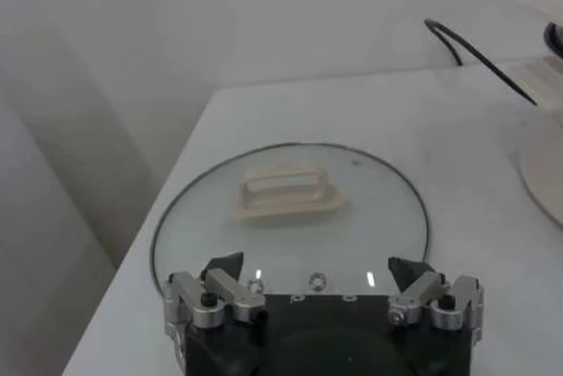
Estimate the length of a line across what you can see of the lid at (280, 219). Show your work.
True span ~ 28.3 cm
Edge pixels: (161, 219), (427, 219)
Apparent span = 427 - 161 = 266 px
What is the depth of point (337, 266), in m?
0.324
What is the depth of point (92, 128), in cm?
72.9
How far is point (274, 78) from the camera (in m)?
0.671
